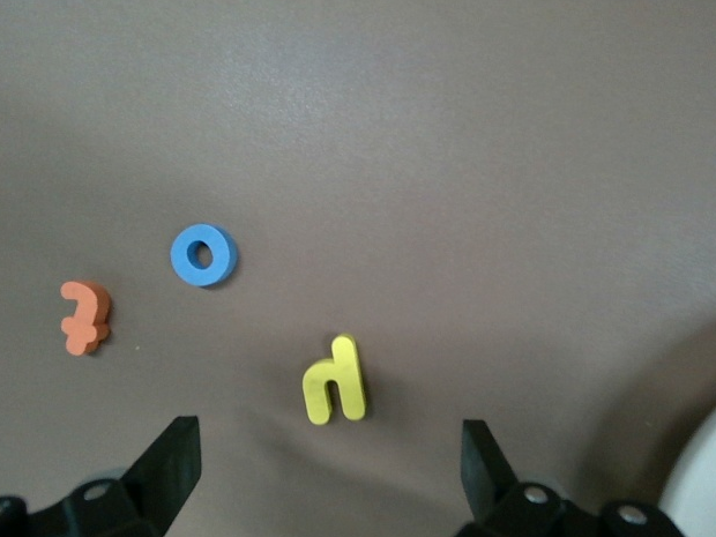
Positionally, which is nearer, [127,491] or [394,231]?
[127,491]

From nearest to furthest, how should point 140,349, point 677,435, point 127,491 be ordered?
point 127,491
point 677,435
point 140,349

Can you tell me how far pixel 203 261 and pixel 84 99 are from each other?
8.8 cm

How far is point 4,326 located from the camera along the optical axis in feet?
0.662

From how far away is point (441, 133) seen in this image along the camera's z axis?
177 millimetres

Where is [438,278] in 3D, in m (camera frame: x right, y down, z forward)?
(0.032, 0.004, 0.179)

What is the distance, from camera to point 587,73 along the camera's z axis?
6.67 inches

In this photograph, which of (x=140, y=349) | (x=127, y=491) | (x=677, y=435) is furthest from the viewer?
(x=140, y=349)

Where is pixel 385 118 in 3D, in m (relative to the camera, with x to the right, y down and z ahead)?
(0.011, -0.060, 0.179)

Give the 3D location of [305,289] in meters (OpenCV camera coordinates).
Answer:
(-0.022, 0.009, 0.185)

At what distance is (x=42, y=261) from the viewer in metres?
0.198

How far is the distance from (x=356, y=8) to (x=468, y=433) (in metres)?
0.165

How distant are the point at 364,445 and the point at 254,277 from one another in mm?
83

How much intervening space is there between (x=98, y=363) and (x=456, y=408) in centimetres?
15.6

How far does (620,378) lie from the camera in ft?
0.563

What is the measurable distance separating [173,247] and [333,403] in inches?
3.62

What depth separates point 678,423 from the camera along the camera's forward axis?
16.9cm

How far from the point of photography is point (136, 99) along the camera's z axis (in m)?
0.191

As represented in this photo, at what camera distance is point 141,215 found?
19.2cm

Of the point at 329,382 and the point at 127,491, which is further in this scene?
the point at 329,382

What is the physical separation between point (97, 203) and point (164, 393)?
8.7 centimetres

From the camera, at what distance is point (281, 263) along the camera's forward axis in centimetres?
18.6

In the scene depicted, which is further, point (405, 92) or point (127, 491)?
point (405, 92)
